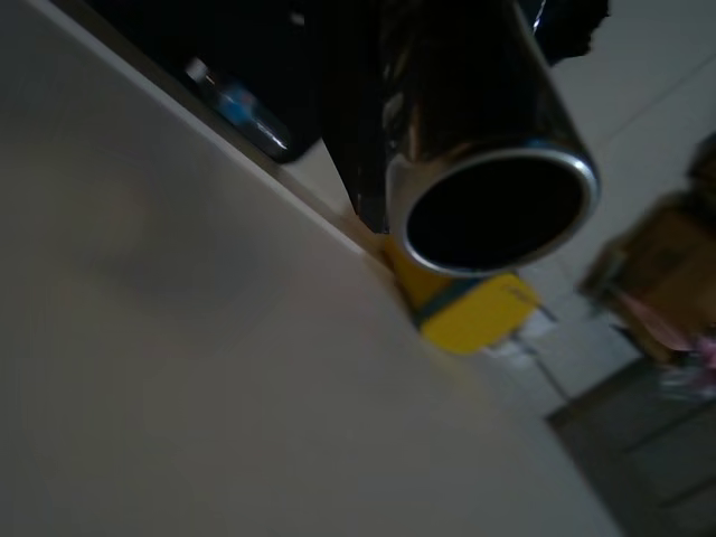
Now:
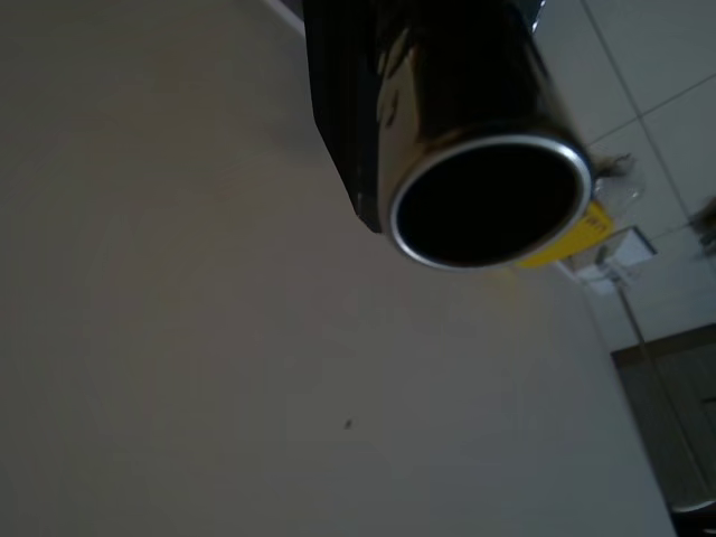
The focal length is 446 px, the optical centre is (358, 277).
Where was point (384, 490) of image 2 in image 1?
out of view
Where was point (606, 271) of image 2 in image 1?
[521, 345]
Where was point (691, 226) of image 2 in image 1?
[578, 292]
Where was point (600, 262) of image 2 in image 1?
[514, 337]
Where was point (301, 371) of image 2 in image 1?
out of view
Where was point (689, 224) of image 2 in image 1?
[576, 291]
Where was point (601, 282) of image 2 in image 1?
[519, 357]
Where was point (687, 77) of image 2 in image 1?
hidden
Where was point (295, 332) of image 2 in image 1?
[304, 482]
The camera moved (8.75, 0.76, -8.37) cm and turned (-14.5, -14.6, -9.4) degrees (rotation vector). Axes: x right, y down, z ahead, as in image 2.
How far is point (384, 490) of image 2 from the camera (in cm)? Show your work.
In image 1: out of view, so can't triangulate
Depth by eye: about 42.0 cm
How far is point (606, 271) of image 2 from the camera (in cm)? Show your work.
In image 1: (521, 345)
Lens distortion: small
With the camera's turn undone = (521, 345) rotated by (14.5, 14.6, 9.4) degrees = (656, 272)
Parallax in x = 656 - 606 = 50 px
Pixels from centre = 656 - 358 = 298 px
Depth = (focal length * move right - pixels from centre * move ahead) / parallax = (446 * 8.75 - 298 * (-8.37)) / 50 = (3902.5 - (-2494.26)) / 50 = 6396.76 / 50 = 127.9 cm
